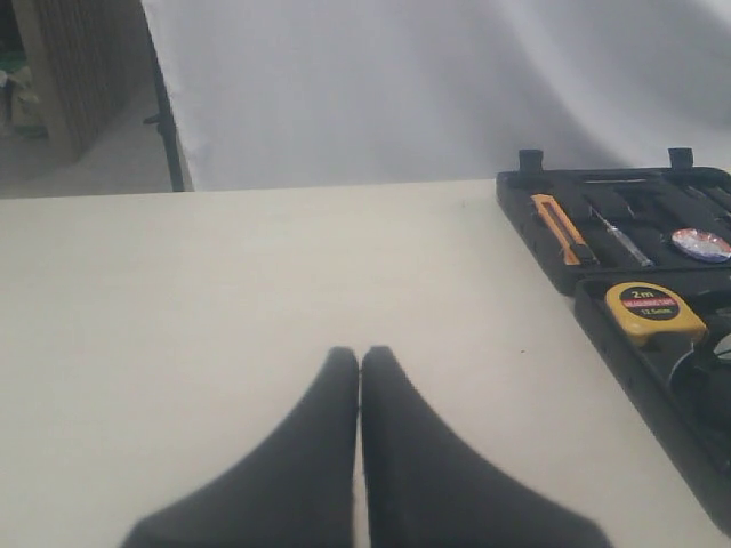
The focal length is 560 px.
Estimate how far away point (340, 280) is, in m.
0.50
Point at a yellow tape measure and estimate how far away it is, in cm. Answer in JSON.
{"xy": [645, 308], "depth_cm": 40.3}
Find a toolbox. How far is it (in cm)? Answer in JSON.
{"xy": [625, 240], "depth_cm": 51.6}
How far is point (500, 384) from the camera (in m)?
0.39
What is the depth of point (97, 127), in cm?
241.9
